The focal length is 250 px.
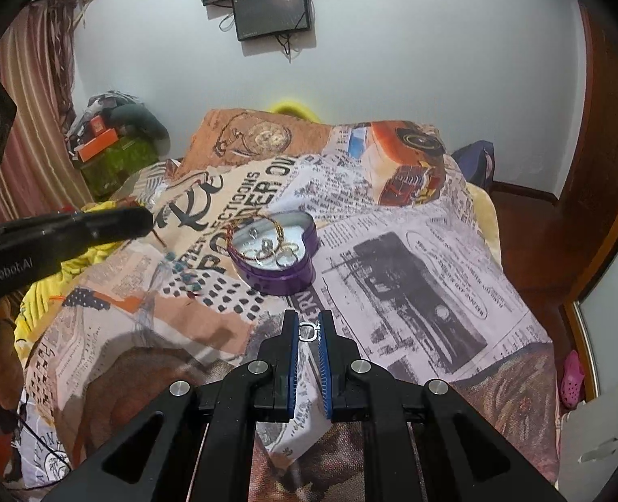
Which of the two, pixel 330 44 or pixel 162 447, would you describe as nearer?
pixel 162 447

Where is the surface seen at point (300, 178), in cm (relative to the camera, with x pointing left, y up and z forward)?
(1.3, 11.6, 39.0)

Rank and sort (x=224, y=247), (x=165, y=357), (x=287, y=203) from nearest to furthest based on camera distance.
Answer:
(x=165, y=357) < (x=224, y=247) < (x=287, y=203)

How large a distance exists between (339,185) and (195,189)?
0.24 metres

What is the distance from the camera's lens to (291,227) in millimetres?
295

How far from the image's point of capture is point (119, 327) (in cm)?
18.0

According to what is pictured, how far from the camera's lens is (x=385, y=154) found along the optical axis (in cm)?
57.5

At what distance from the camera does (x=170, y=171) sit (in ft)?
3.08

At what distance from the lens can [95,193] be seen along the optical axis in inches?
50.58

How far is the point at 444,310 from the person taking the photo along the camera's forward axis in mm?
191

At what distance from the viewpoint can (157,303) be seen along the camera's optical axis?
0.710 ft

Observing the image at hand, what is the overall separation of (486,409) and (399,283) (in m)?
0.14

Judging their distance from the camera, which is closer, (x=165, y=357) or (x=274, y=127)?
(x=165, y=357)

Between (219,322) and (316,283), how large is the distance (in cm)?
10.0

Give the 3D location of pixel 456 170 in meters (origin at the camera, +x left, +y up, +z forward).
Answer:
(-0.354, 0.194, 0.502)

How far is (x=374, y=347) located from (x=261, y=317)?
0.10m

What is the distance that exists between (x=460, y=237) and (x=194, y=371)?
328 mm

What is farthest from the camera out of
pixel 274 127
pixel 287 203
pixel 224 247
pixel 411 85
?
pixel 411 85

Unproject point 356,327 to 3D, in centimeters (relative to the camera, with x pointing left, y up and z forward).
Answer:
(-3.8, -6.2, 19.2)

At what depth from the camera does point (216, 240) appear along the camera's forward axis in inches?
11.76

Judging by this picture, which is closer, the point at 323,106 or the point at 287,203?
the point at 287,203

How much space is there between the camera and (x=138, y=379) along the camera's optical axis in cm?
15.5
